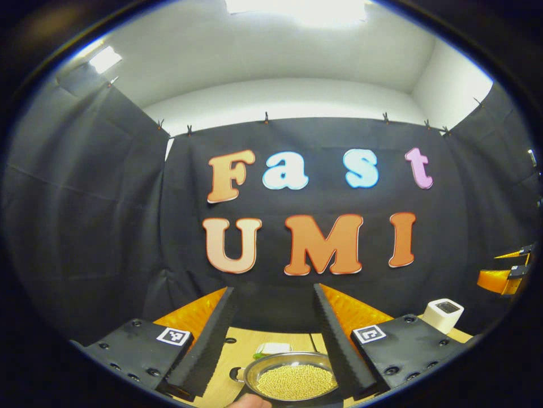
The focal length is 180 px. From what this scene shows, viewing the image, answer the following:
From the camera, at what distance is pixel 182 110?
196.5cm

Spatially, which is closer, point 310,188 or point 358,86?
point 310,188

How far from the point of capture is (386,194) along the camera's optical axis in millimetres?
760

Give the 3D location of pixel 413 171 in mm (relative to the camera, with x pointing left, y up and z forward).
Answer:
(-780, 201, 754)

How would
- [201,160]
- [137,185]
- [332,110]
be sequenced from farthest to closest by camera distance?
[332,110]
[201,160]
[137,185]

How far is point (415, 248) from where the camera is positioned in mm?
654

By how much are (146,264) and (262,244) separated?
629 millimetres

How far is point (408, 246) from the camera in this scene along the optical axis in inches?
26.56

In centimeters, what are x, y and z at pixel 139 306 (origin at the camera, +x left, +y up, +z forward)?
(65.0, -57.7, 56.7)

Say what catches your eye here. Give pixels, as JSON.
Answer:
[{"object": "light wooden counter", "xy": [240, 348]}]

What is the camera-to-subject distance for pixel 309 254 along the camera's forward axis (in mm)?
772

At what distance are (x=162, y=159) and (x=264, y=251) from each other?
3.013 ft

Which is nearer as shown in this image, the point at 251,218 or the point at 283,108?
the point at 251,218

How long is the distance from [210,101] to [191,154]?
4.971 feet

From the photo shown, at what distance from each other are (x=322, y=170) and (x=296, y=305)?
2.470 ft

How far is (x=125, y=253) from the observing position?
0.604 m

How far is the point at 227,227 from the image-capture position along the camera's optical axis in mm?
872

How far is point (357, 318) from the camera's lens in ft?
0.261
